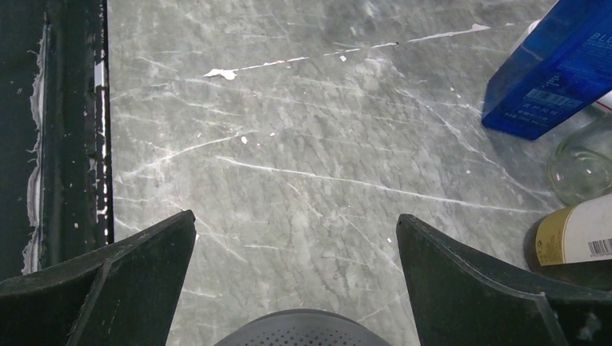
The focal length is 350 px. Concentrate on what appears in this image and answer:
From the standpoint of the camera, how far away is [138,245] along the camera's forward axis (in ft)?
0.339

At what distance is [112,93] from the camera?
36.9cm

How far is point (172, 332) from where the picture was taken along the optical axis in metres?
0.294

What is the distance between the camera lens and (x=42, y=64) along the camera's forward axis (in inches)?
14.78

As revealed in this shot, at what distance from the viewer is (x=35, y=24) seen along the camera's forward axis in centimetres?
39.2

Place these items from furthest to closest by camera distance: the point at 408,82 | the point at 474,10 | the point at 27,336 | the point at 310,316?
the point at 474,10 > the point at 408,82 > the point at 310,316 > the point at 27,336

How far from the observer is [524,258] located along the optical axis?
0.315m

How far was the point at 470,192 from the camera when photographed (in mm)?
335

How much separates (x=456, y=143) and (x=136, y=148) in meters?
0.324

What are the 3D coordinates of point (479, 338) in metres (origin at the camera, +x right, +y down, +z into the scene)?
(0.039, 0.037, 0.076)

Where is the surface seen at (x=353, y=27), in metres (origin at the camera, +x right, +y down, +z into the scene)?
(0.054, -0.166, 0.398)

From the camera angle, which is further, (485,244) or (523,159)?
(523,159)

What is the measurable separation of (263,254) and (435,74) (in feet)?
0.863

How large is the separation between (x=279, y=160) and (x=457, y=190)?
0.176 meters

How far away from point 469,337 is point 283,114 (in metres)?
0.304

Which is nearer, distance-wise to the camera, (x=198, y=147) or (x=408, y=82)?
(x=198, y=147)

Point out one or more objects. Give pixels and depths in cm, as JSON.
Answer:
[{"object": "grey perforated disc", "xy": [306, 344], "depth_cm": 23.1}]

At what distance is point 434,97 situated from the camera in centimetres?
36.9
